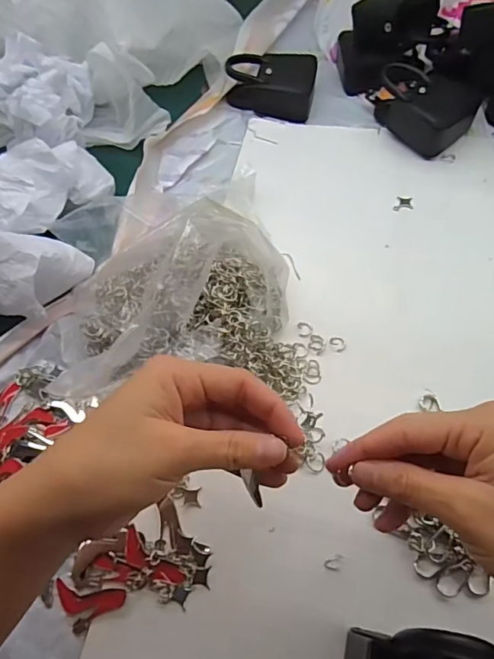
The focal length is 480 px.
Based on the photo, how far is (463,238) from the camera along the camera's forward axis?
42.6 centimetres

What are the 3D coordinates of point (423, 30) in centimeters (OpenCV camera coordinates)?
(19.0, -32.1, 51.7)

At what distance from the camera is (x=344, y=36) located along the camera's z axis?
0.554m

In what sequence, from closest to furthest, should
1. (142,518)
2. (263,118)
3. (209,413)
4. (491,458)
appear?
(491,458), (209,413), (142,518), (263,118)

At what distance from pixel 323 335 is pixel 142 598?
22.0 centimetres

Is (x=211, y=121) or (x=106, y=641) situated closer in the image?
(x=106, y=641)

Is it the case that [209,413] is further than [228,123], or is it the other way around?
[228,123]

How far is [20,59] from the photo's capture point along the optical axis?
0.514 metres

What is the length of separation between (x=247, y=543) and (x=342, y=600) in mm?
65

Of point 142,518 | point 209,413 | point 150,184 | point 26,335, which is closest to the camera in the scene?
point 209,413

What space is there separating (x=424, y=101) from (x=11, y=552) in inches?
19.52

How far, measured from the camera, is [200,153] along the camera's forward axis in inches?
19.78

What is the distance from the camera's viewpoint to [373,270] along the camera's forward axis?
41.5cm

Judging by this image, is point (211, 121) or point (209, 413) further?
point (211, 121)

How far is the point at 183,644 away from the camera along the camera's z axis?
27.9 centimetres

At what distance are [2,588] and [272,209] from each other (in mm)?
355

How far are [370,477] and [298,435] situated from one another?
0.040m

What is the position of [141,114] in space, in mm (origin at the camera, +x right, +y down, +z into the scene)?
(-107, -217, 488)

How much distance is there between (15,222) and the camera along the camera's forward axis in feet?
1.346

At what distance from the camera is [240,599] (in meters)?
0.290

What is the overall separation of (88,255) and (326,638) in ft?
1.116

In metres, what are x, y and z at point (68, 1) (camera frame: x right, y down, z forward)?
(-0.200, -0.369, 0.542)

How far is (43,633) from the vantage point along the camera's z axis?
28.9 centimetres
